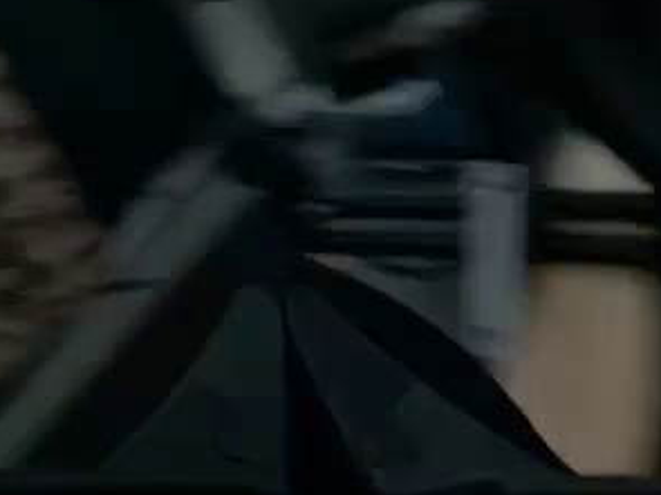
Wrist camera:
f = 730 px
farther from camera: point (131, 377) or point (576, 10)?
Point (131, 377)

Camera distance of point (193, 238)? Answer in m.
2.54 m

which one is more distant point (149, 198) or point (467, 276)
Point (149, 198)

